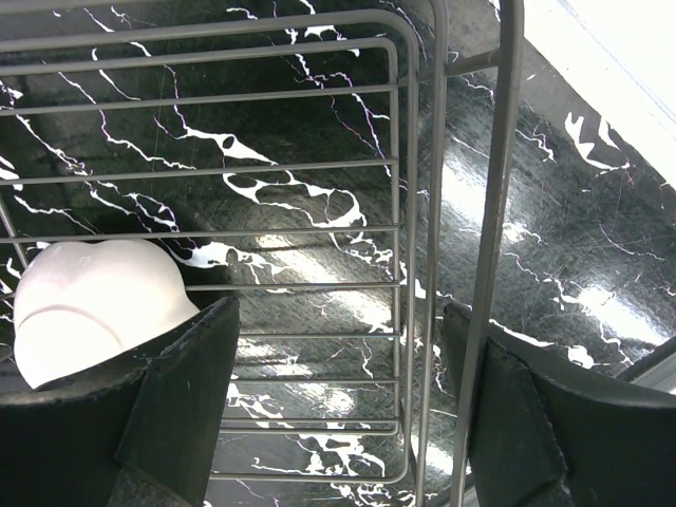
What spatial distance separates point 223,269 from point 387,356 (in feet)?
0.36

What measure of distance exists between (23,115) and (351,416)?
250 millimetres

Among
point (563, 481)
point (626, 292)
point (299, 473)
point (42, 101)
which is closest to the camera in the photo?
point (563, 481)

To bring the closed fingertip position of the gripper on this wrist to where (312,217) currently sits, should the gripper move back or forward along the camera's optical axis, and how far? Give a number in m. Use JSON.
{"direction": "forward", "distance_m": 0.065}

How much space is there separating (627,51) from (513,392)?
0.617 feet

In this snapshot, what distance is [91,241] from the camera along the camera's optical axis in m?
0.23

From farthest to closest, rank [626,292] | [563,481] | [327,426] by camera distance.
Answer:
[327,426] > [626,292] > [563,481]

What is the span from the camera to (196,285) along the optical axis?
0.23m

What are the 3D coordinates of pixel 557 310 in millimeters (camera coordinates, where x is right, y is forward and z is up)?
(119, 228, -29)

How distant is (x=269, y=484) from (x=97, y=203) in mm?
233

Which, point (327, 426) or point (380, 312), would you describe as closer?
point (380, 312)

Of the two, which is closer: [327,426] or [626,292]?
[626,292]

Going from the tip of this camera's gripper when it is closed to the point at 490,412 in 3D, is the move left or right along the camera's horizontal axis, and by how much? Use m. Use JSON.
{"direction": "right", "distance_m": 0.038}

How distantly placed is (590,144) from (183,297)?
0.21 meters

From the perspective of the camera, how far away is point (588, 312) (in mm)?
228

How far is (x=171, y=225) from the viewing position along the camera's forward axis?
0.726ft

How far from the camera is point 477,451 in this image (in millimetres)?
111

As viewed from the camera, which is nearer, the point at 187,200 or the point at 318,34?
the point at 318,34

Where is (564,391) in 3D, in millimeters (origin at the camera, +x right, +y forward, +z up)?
(38, 70, -23)

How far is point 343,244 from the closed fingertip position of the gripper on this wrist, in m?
0.07

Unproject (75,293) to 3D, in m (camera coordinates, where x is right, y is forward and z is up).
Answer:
(-0.116, 0.179, -0.015)

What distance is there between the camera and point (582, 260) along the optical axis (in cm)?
21.4

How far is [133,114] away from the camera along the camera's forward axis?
197 mm

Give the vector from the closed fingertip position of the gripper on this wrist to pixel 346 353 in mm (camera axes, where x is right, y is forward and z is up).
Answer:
(5, 102, -38)

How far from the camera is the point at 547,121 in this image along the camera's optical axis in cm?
18.6

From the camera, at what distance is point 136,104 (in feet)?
0.63

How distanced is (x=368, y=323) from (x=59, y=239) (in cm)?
18.0
